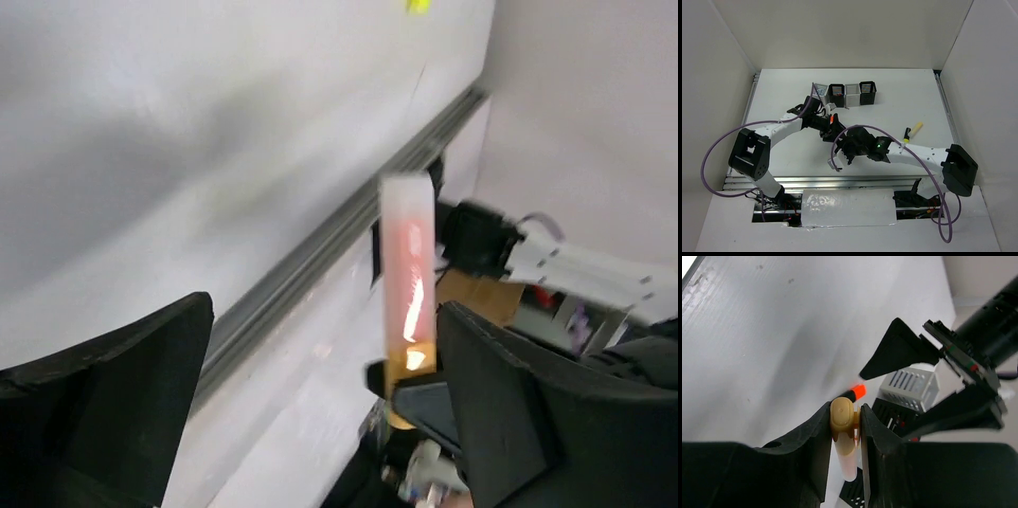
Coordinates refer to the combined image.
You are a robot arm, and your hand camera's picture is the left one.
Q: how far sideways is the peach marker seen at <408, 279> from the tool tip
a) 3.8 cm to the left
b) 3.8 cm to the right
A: b
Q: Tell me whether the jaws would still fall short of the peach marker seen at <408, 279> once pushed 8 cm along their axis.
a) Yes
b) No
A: b
